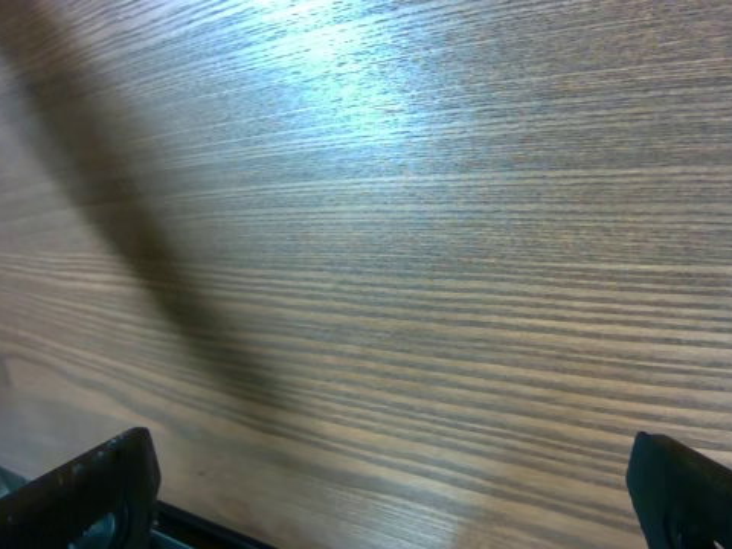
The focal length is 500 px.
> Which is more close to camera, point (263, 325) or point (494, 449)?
point (494, 449)
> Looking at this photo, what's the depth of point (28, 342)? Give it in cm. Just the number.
48.7
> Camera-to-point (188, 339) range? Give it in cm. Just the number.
34.5
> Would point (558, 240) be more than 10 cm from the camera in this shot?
Yes
